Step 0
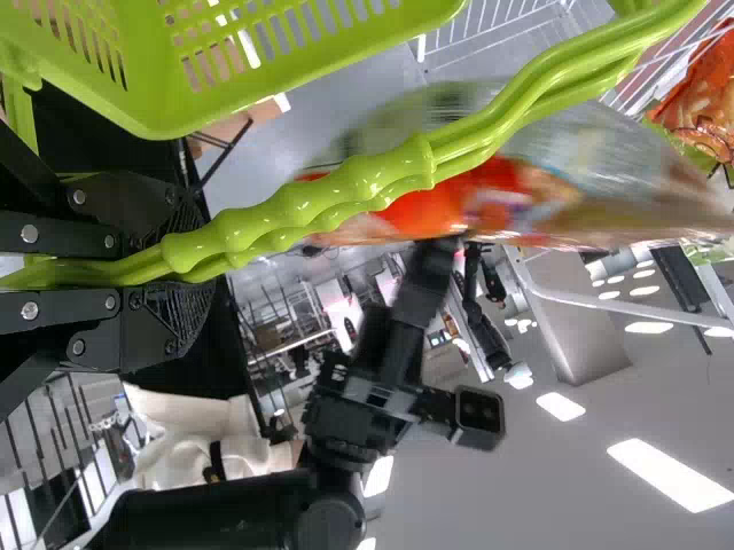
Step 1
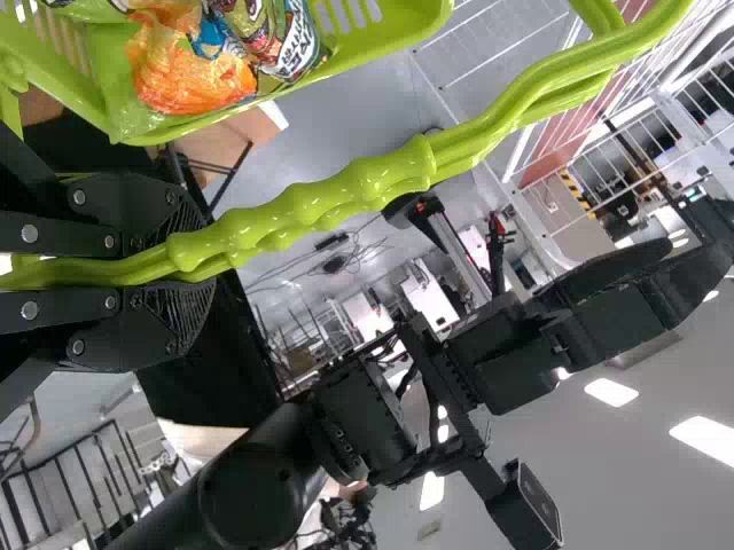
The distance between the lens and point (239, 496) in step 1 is 287 millimetres.
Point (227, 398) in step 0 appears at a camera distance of 1324 millimetres.
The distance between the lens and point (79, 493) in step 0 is 5927 millimetres.
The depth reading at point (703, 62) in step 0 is 415 millimetres.
